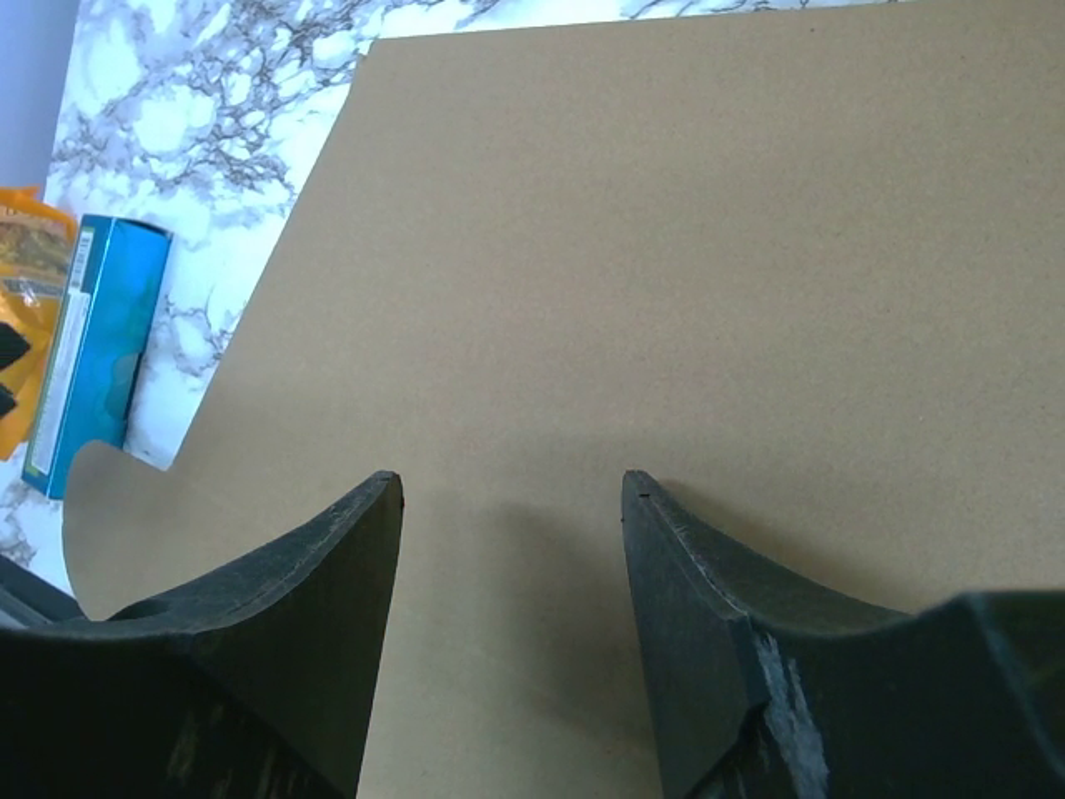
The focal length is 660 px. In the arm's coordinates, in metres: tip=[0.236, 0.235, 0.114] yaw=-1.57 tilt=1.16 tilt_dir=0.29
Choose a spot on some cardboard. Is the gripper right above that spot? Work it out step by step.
Cardboard: pixel (734, 257)
Going straight down, the gripper lands at: (544, 492)
Gap right in the picture ≈ 0.048 m
Gap up in the picture ≈ 0.053 m
Picture right, in the arm's axes = (cos(yaw), sin(yaw)) = (cos(-1.57), sin(-1.57)) = (0.001, -1.000)
Picture up, in the arm's axes = (-sin(yaw), cos(yaw)) = (1.000, 0.001)
Move = gap right · picture right + gap up · picture up = 0.048 · (0.001, -1.000) + 0.053 · (1.000, 0.001) = (0.053, -0.048) m
New position = tip + move = (0.236, 0.235) + (0.053, -0.048) = (0.289, 0.187) m
Distance to move = √(0.053² + (-0.048)²) = 0.072 m
Lined up (within 0.02 m)? 0.072 ≥ 0.02, so no
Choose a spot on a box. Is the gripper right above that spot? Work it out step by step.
Box: pixel (120, 253)
Going straight down, the gripper lands at: (544, 492)
Gap right in the picture ≈ -0.355 m
Gap up in the picture ≈ 0.172 m
Picture right, in the arm's axes = (cos(yaw), sin(yaw)) = (cos(-1.57), sin(-1.57)) = (0.001, -1.000)
Picture up, in the arm's axes = (-sin(yaw), cos(yaw)) = (1.000, 0.001)
Move = gap right · picture right + gap up · picture up = -0.355 · (0.001, -1.000) + 0.172 · (1.000, 0.001) = (0.172, 0.355) m
New position = tip + move = (0.236, 0.235) + (0.172, 0.355) = (0.408, 0.590) m
Distance to move = √(0.172² + 0.355²) = 0.394 m
Lined up (within 0.02 m)? 0.394 ≥ 0.02, so no
